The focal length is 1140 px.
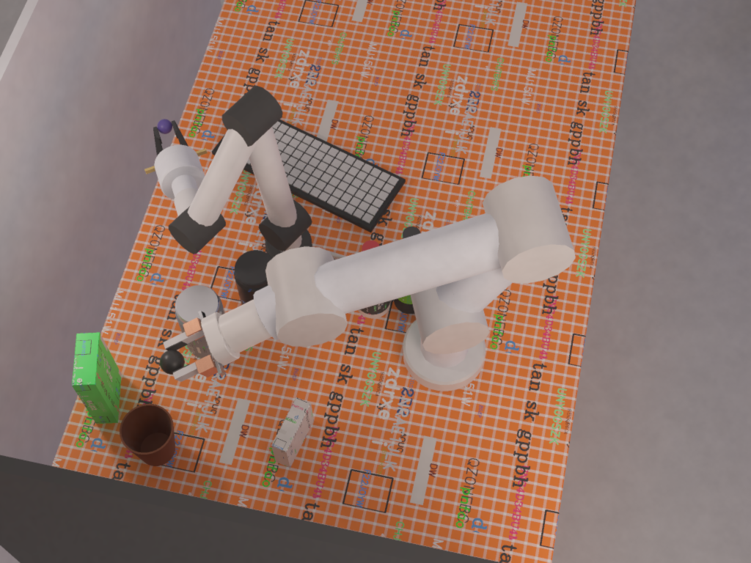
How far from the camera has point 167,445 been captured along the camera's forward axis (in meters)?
1.852

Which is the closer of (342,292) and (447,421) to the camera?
(342,292)

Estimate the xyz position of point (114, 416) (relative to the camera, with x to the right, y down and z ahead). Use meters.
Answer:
(-0.443, 0.229, 1.935)

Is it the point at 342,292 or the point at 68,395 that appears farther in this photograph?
the point at 68,395

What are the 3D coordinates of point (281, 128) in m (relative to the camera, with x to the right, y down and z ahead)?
(-0.182, -0.298, 2.228)

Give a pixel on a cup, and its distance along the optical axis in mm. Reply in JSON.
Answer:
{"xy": [149, 434], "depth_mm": 1943}

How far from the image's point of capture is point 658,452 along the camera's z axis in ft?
9.108

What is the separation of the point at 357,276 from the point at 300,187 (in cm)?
49.2

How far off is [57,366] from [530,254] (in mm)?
1351

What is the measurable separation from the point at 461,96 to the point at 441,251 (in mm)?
688

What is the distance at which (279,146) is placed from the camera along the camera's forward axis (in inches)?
86.93

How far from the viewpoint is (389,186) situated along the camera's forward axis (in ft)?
7.088

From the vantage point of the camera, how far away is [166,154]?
6.504ft

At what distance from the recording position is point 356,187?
2163 millimetres

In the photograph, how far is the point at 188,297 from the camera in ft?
6.286

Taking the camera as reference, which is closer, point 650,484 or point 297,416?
point 297,416

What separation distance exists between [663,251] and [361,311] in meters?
1.283

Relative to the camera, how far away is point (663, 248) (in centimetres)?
304.6
